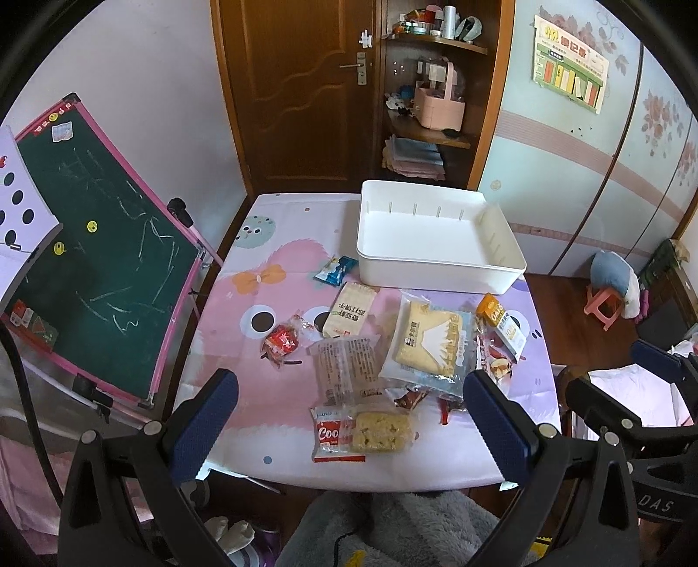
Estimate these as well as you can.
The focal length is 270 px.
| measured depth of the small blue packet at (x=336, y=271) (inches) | 19.0 |
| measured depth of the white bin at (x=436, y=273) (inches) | 17.0 |
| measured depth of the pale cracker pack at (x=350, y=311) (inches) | 17.4 |
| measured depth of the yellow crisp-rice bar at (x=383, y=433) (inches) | 12.2 |
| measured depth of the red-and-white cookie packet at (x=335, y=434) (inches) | 12.7 |
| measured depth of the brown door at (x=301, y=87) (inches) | 43.6 |
